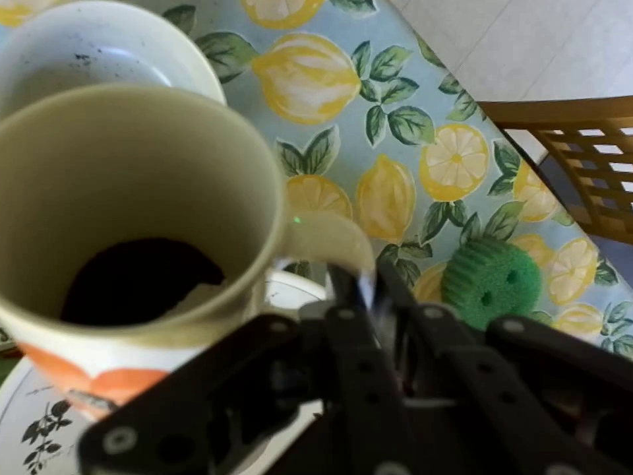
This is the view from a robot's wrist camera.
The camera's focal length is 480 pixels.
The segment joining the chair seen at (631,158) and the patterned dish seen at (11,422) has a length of 853 mm.
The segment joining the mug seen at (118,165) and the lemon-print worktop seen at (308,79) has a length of 247 mm.
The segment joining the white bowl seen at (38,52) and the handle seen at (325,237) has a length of 217 mm.
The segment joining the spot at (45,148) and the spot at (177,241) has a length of 78 mm.
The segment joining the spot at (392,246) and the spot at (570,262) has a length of 226 mm.
